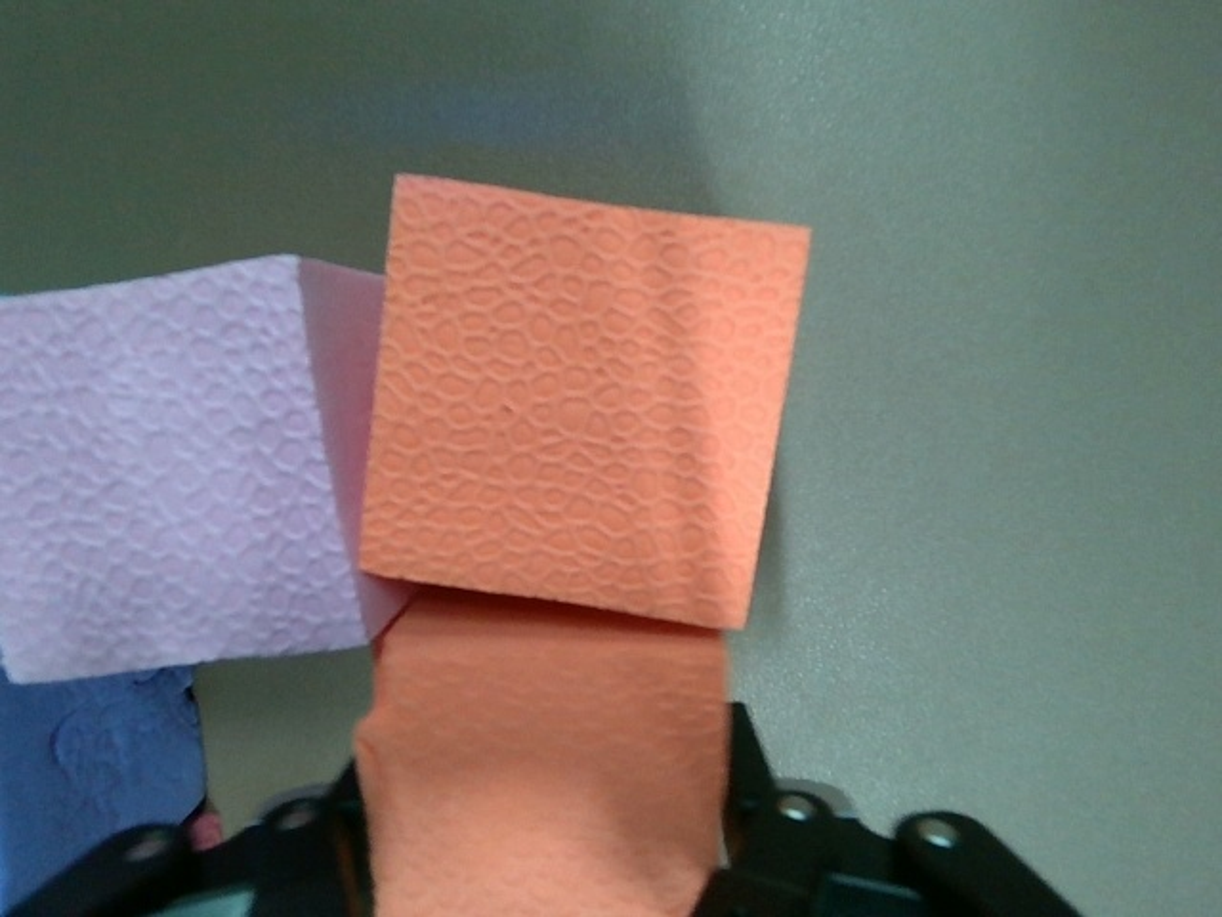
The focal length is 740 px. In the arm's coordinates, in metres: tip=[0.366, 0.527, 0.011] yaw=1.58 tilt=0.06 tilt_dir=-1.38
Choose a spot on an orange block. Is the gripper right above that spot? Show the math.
Orange block: pixel (545, 765)
Spot straight below the gripper: (567, 730)
Gap right in the picture: about 0.002 m
Gap up in the picture: about 0.019 m (as if seen from straight overhead; perspective puts the point's pixel below the landing spot)
Picture right, in the arm's axes = (cos(yaw), sin(yaw)) = (cos(1.58), sin(1.58)) = (-0.009, 1.000)
Picture up, in the arm's axes = (-sin(yaw), cos(yaw)) = (-1.000, -0.009)
Move = gap right * picture right + gap up * picture up = 0.002 * (-0.009, 1.000) + 0.019 * (-1.000, -0.009) = (-0.019, 0.002) m
New position = tip + move = (0.366, 0.527) + (-0.019, 0.002) = (0.347, 0.529) m
Length of the move = sqrt((-0.019)^2 + 0.002^2) = 0.019 m
Lined up (within 0.02 m)? 0.019 < 0.02, so yes
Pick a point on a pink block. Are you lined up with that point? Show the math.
Pink block: pixel (172, 469)
Spot straight below the gripper: (567, 730)
Gap right in the picture: about -0.050 m
Gap up in the picture: about 0.066 m
Picture right, in the arm's axes = (cos(yaw), sin(yaw)) = (cos(1.58), sin(1.58)) = (-0.009, 1.000)
Picture up, in the arm's axes = (-sin(yaw), cos(yaw)) = (-1.000, -0.009)
Move = gap right * picture right + gap up * picture up = -0.050 * (-0.009, 1.000) + 0.066 * (-1.000, -0.009) = (-0.066, -0.051) m
New position = tip + move = (0.366, 0.527) + (-0.066, -0.051) = (0.300, 0.476) m
Length of the move = sqrt((-0.066)^2 + (-0.051)^2) = 0.083 m
Lined up (within 0.02 m)? 0.083 >= 0.02, so no
